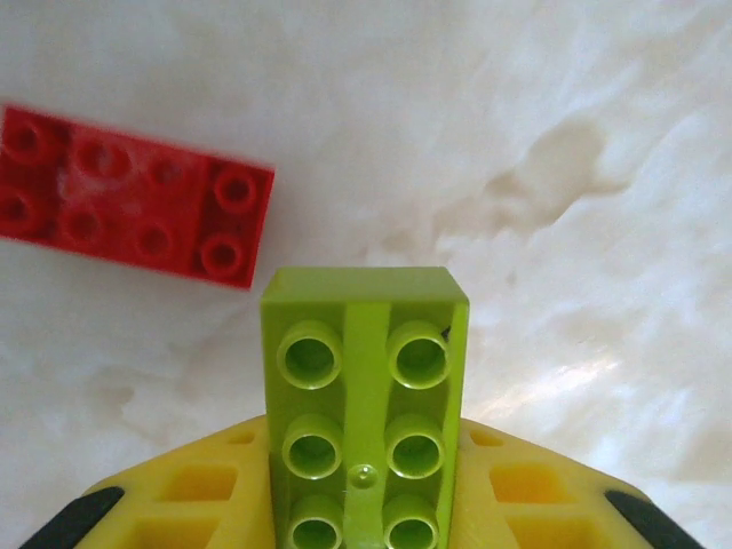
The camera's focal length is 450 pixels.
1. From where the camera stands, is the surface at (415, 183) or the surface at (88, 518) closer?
surface at (88, 518)
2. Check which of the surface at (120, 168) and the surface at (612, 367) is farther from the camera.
surface at (612, 367)
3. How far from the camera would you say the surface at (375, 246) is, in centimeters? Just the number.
13.5
